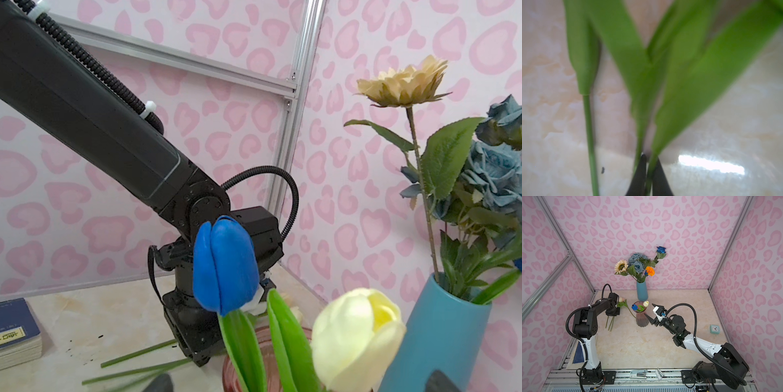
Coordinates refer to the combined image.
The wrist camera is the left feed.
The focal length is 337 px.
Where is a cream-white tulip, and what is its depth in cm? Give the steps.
Pixel: (358, 339)
Edge pixels: (326, 388), (381, 292)
Size in the image = sqrt((381 - 326)**2 + (388 - 292)**2) = 111 px
Actual size ~ 3.7 cm
Distance = focal length * actual size / size in the image = 337 * 3.7 / 111 = 11.2 cm
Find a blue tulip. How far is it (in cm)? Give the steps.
Pixel: (225, 264)
Edge pixels: (224, 215), (226, 314)
Size in the image = sqrt((226 - 224)**2 + (314 - 215)**2) = 99 px
Actual size ~ 4.4 cm
Distance = focal length * actual size / size in the image = 337 * 4.4 / 99 = 15.0 cm
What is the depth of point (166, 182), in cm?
31.1
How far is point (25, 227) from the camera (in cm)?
57.9
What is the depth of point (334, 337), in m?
0.115
